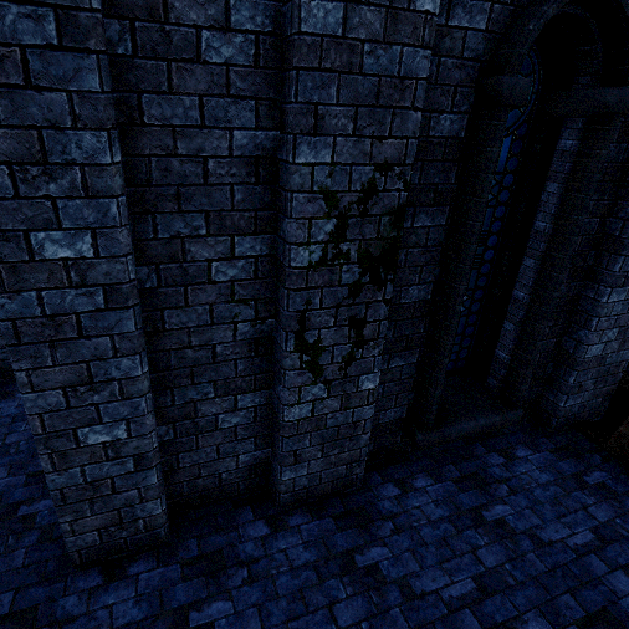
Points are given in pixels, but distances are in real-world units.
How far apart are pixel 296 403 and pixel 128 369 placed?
147cm

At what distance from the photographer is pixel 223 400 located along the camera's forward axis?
11.9 ft

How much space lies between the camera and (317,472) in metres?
4.12

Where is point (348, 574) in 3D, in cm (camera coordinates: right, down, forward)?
(29, 232, 366)

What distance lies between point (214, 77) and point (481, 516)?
15.4 feet

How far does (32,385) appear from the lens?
260cm

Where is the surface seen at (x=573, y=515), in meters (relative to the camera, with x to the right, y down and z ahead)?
(2.70, 2.10, 4.45)

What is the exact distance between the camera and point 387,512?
426 cm

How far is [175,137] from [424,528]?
13.8ft

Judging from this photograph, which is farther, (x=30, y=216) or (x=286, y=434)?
(x=286, y=434)

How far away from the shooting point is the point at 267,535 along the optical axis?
12.8 ft

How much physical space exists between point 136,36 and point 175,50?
0.23 metres

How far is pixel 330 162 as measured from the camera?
274 centimetres

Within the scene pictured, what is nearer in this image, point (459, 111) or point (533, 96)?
point (459, 111)

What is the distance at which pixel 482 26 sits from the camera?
9.99ft

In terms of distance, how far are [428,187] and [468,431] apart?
9.49 feet

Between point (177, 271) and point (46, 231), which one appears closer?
point (46, 231)

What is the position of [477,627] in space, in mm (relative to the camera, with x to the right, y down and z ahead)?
(1305, 2525, 3402)

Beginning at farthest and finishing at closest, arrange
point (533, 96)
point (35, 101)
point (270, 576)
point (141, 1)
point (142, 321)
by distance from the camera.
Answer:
point (533, 96) → point (270, 576) → point (142, 321) → point (141, 1) → point (35, 101)

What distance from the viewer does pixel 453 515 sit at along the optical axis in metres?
4.31

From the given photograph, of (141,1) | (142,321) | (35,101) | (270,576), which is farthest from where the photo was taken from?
(270,576)

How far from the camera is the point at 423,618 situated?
3.41 meters

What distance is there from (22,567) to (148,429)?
1.83 meters
